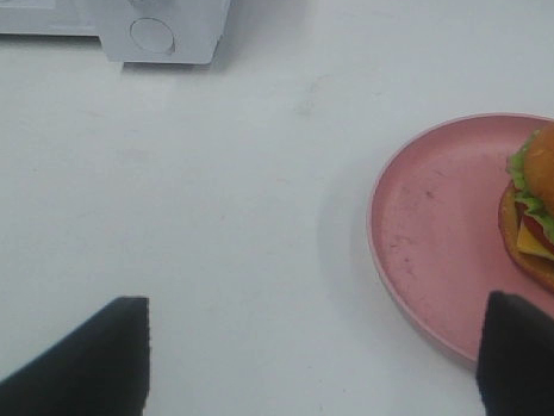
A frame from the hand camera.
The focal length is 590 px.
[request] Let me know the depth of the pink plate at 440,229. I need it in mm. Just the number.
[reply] 411
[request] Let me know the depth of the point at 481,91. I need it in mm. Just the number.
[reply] 501
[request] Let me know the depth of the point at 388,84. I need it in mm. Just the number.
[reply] 513
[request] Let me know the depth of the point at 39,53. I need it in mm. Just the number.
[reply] 565
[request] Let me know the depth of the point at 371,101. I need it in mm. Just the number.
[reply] 501
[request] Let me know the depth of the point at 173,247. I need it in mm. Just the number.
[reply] 425
